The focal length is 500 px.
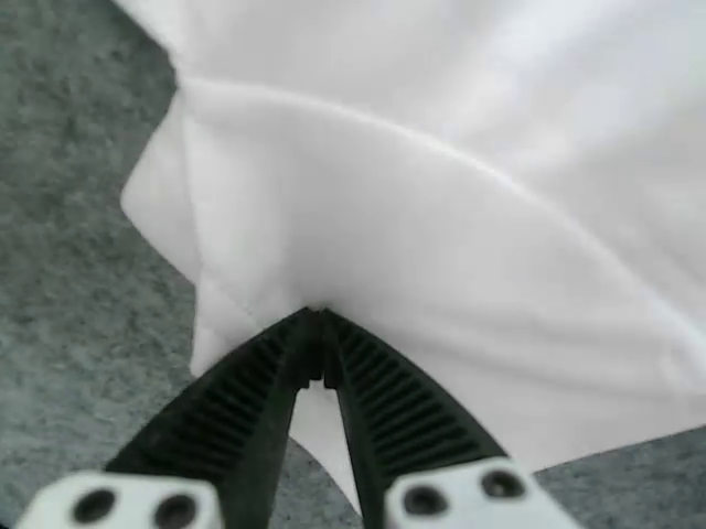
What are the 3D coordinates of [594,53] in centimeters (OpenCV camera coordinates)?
(4.1, -3.4, 8.4)

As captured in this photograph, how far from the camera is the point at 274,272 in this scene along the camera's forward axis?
0.111m

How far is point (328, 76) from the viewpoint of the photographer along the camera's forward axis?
8.8 centimetres

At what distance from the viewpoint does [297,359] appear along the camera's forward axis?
11.1 centimetres

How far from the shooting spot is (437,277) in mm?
109

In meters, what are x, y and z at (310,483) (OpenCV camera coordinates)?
(-0.011, 0.066, 0.149)

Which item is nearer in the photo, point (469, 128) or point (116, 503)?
point (116, 503)

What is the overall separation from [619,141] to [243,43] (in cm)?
6.9

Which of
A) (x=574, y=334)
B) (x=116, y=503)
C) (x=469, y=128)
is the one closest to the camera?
(x=116, y=503)

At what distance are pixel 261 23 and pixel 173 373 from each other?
0.285 ft

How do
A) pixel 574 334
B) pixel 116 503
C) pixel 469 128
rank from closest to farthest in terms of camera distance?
pixel 116 503 < pixel 469 128 < pixel 574 334

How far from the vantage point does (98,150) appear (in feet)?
0.323

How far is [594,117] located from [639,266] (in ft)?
0.115

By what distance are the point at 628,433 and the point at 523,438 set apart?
1.04 inches

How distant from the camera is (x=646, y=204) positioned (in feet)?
0.320

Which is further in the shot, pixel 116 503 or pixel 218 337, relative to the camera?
pixel 218 337

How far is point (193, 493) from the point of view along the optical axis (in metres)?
0.072

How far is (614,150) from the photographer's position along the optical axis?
0.092 m

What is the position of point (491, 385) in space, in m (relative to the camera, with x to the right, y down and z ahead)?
(0.036, 0.031, 0.125)

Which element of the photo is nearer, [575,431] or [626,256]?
[626,256]

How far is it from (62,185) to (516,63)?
9.1 centimetres

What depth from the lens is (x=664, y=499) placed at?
14.4 centimetres

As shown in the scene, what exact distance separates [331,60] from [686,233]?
0.077 meters
